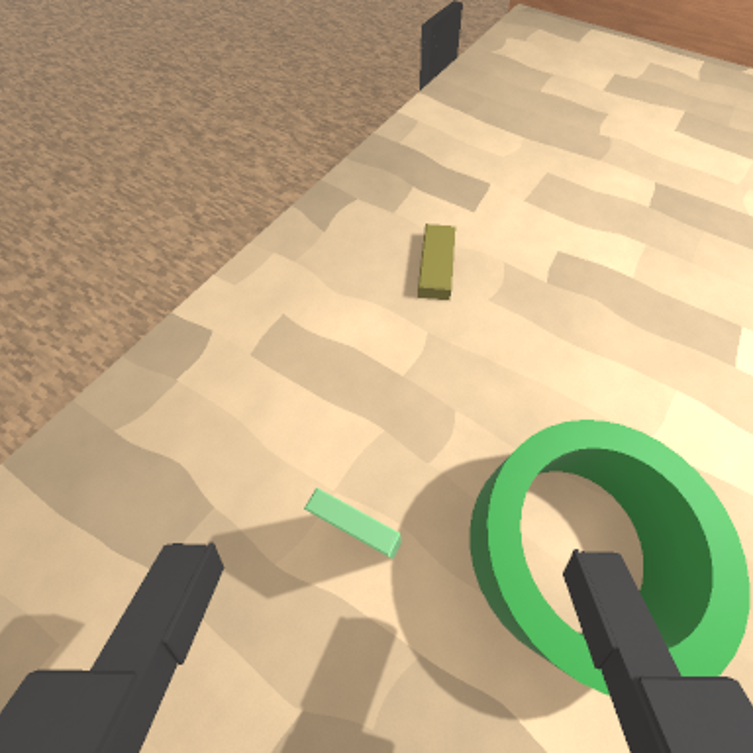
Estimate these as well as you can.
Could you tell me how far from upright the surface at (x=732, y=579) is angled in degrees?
90
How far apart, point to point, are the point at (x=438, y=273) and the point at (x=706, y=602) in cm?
21.7
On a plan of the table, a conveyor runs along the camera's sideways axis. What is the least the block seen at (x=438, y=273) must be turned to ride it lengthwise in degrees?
82
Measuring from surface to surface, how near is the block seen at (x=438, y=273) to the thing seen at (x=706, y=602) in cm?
11.5
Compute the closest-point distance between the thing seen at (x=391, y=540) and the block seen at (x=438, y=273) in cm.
14.7
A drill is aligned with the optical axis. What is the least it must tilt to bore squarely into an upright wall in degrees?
63
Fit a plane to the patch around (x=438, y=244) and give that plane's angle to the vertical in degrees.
90
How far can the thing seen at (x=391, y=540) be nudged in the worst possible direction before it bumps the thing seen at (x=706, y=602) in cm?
3.5
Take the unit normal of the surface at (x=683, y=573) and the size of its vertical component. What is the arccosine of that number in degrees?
90
